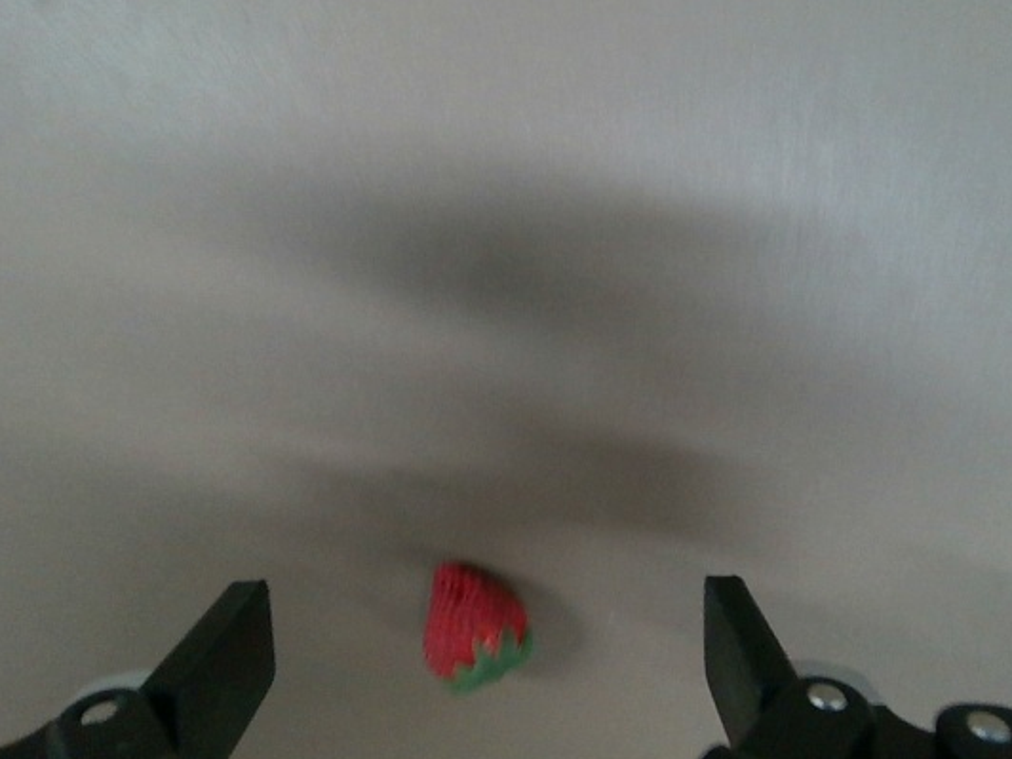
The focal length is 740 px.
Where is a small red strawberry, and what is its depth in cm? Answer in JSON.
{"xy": [476, 640], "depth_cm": 20.9}
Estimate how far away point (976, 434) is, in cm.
19.6
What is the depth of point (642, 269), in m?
0.208
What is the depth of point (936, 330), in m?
0.194
